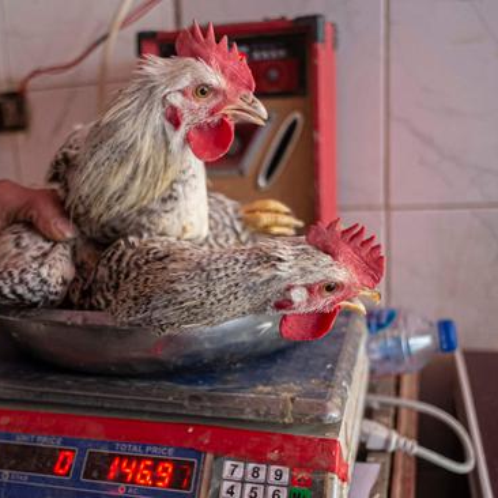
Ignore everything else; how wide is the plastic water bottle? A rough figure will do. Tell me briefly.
In reality, the plastic water bottle is 7 cm wide.

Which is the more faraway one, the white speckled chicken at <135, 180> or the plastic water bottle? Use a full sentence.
Between the white speckled chicken at <135, 180> and the plastic water bottle, the more distant from the lens is the plastic water bottle.

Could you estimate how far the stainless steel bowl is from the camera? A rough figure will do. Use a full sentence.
The camera is separated from the stainless steel bowl by 57 cm.

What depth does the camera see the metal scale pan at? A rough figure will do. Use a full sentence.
The distance between the lens and the metal scale pan is 57 cm.

